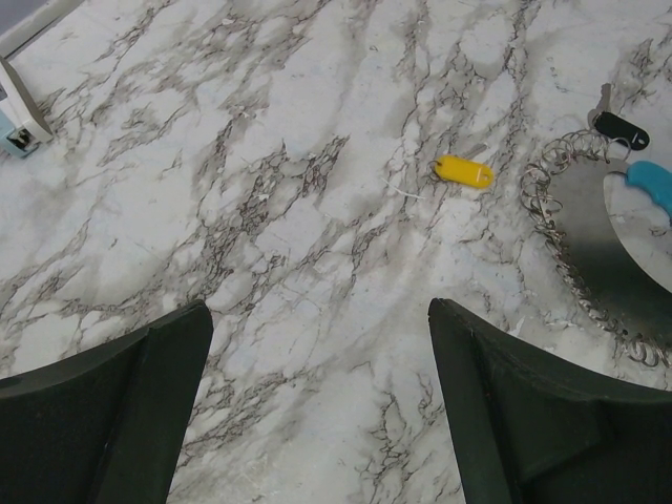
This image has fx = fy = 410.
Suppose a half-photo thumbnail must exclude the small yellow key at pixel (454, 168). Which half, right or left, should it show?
left
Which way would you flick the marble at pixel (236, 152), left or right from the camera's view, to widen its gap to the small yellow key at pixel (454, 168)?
left
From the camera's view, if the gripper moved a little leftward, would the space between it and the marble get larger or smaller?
smaller
